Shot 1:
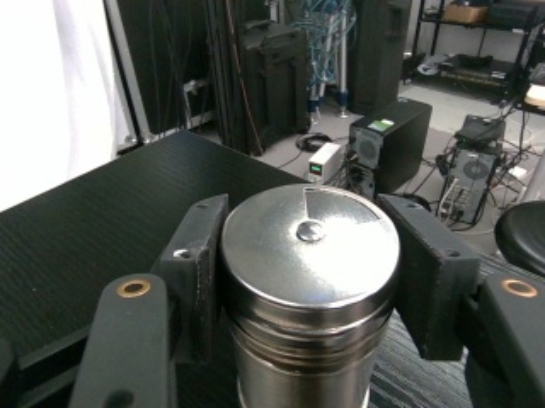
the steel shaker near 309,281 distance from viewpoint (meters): 0.07
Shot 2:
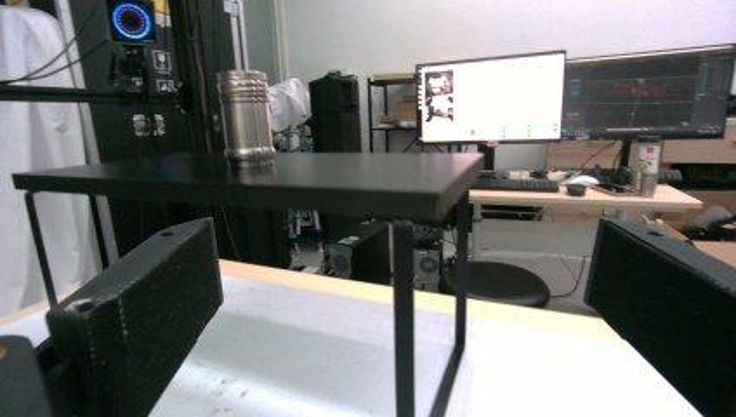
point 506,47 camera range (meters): 2.76
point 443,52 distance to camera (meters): 2.97
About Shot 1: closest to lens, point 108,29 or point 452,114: point 108,29
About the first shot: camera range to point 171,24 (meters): 1.76
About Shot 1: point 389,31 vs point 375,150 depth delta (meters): 0.57
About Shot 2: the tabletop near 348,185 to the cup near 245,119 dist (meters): 0.14
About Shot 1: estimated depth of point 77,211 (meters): 0.22
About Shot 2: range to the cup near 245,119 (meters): 0.31
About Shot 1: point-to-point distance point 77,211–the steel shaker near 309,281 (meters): 0.20
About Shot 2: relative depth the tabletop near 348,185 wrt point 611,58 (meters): -1.20
